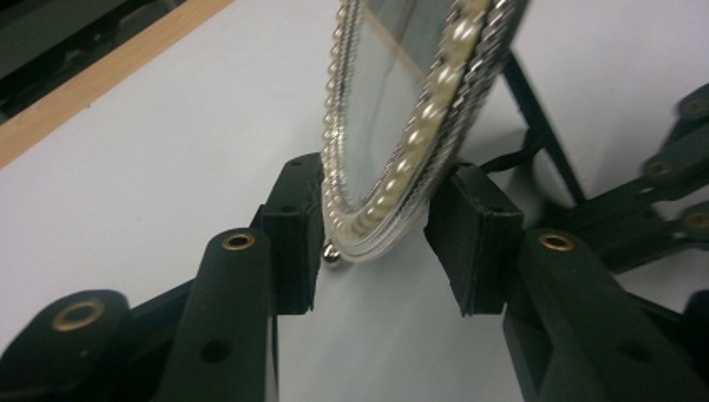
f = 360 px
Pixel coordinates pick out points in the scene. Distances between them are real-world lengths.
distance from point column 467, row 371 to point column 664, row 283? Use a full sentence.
Point column 467, row 371 and point column 664, row 283 sit about 0.087 m from each other.
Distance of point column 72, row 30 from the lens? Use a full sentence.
Looking through the camera, point column 72, row 30 is about 1.396 m away.
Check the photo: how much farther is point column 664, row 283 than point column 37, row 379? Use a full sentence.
The difference in camera distance, point column 664, row 283 minus point column 37, row 379, is 0.094 m.
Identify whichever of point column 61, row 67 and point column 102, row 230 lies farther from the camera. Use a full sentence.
For point column 61, row 67 versus point column 102, row 230, the deeper object is point column 61, row 67.
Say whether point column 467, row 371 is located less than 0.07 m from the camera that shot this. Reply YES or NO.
NO
